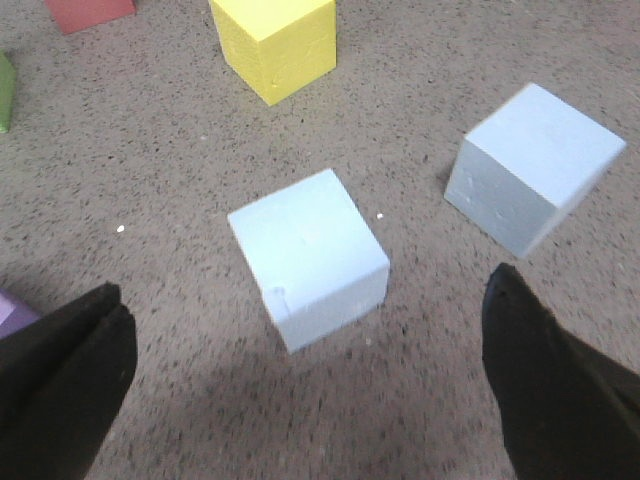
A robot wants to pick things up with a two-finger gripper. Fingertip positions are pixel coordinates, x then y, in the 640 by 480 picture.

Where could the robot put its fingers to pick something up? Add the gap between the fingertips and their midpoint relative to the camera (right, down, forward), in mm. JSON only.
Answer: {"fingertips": [[238, 299], [376, 231]], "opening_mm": 82, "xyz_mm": [-6, 25, 260]}

